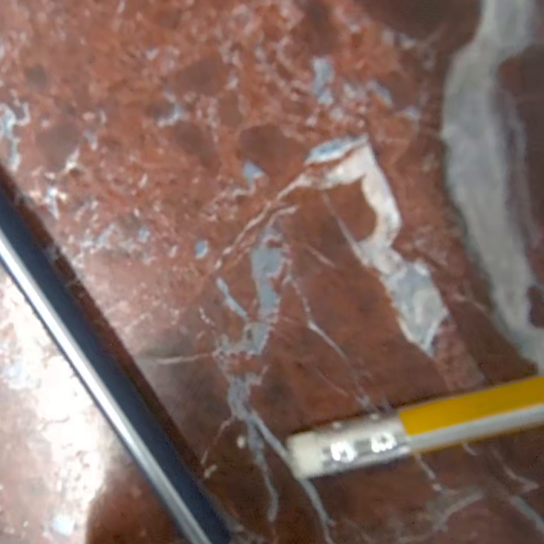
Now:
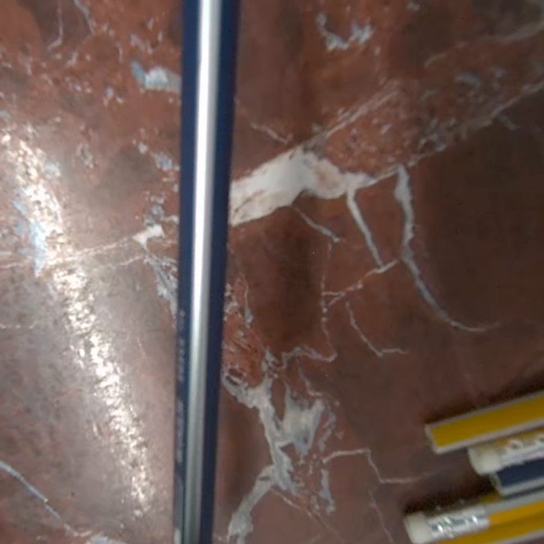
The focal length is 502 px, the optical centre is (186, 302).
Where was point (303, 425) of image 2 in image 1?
out of view
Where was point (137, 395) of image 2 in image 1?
out of view
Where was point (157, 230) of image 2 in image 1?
out of view
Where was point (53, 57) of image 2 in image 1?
out of view
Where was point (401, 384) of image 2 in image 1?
out of view
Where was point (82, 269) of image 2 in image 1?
out of view
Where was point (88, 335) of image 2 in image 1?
out of view
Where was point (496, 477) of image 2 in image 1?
out of view
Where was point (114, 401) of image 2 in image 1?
out of view
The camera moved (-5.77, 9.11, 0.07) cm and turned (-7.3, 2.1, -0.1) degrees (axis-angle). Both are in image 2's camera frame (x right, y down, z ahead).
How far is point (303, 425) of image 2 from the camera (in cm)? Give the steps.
Same point in image 1: out of view, so can't triangulate
Estimated depth ≈ 13.2 cm
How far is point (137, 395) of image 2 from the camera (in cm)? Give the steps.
Same point in image 1: out of view, so can't triangulate
Estimated depth ≈ 13.3 cm
